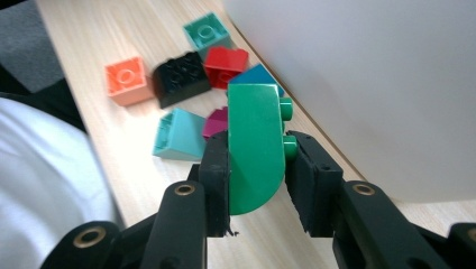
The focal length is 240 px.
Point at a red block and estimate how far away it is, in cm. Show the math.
Location: (225, 64)
Edge pixels: (204, 65), (243, 70)
Size in pixels = √((243 − 204)² + (70 − 65)²) = 39 px
Physical size ≈ 3.1 cm
Distance = focal length × physical size / size in pixels = 240 × 3.1 / 39 = 19.1 cm
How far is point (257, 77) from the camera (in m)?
0.181
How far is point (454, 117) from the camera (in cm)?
8.8
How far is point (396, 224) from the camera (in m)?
0.056
